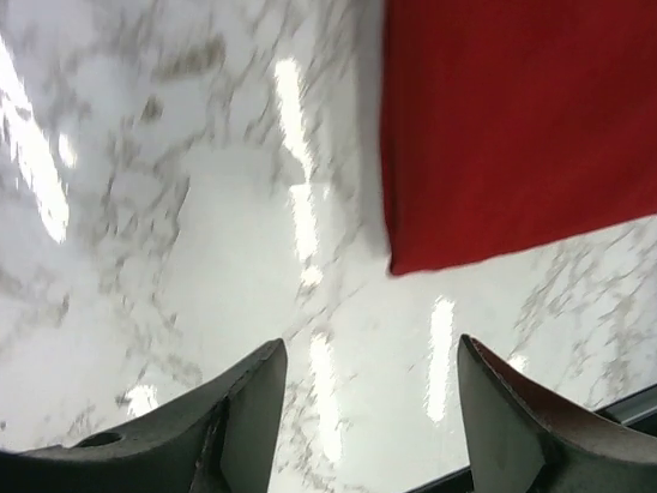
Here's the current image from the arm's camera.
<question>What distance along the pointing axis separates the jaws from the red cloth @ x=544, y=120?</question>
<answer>Roughly 4.1in.</answer>
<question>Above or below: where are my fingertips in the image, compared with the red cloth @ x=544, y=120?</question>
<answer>In the image, the fingertips are below the red cloth @ x=544, y=120.</answer>
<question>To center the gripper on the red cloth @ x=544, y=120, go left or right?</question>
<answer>I'm going with right.</answer>
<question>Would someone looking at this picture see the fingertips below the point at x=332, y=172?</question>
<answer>Yes.</answer>
